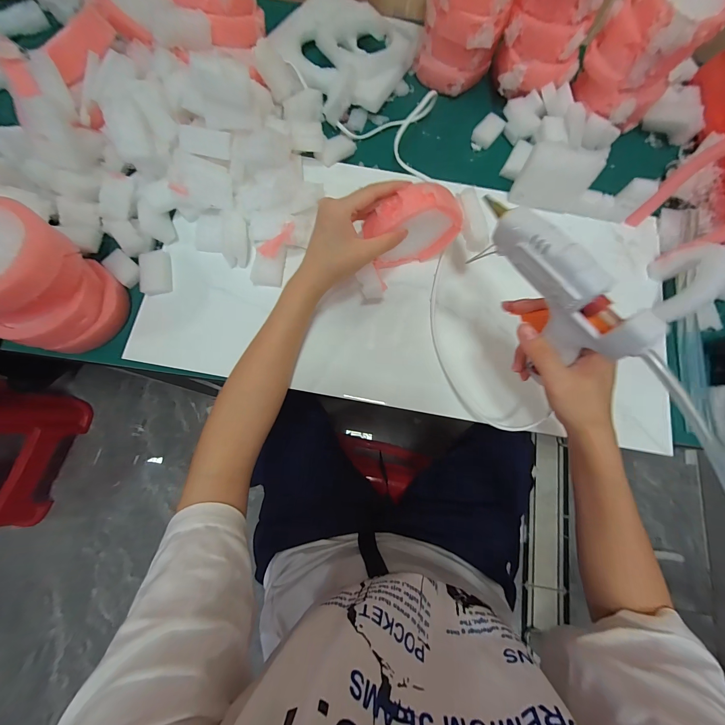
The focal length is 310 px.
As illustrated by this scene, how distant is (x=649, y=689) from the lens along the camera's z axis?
202 mm

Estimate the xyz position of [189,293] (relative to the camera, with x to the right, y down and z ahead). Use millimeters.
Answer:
(-199, -80, 357)

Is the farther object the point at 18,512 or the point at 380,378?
the point at 18,512

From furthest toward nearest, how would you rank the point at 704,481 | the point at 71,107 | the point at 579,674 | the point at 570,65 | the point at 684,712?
1. the point at 704,481
2. the point at 570,65
3. the point at 71,107
4. the point at 579,674
5. the point at 684,712

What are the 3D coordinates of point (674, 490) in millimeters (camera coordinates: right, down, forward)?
(1030, 423, 1021)

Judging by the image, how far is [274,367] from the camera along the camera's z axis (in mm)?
296

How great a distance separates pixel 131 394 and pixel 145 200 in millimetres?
918

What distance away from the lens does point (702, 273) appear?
0.330 m

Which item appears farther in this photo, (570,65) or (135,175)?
(570,65)

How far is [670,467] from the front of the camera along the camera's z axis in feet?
3.397

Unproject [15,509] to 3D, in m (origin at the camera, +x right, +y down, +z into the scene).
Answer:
(-0.996, 0.422, 0.889)

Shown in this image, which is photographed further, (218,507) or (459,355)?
(459,355)

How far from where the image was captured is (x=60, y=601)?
0.943 m

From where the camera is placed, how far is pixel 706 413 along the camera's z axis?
1.119 feet

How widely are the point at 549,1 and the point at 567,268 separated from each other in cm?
39.3

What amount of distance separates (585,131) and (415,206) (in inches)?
12.13

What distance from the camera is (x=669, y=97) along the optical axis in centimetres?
42.2

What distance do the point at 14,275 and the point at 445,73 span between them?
53.6cm

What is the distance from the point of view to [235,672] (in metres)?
0.202

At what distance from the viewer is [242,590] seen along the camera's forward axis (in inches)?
9.20

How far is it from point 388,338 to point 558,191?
26.6cm

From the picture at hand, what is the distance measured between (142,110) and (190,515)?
0.395 m

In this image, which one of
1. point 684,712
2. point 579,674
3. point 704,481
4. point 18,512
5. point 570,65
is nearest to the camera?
point 684,712
